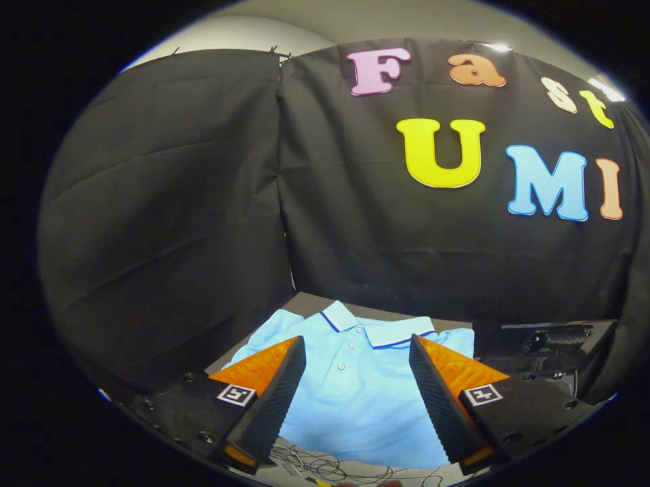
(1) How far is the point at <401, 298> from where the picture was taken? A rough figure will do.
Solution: Around 855 millimeters.
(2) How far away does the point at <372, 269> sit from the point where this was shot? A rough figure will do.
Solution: It's roughly 876 millimeters from the lens.
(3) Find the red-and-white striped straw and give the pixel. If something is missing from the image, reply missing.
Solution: missing
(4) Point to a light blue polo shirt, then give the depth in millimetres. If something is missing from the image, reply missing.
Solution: <357, 399>, 205 millimeters
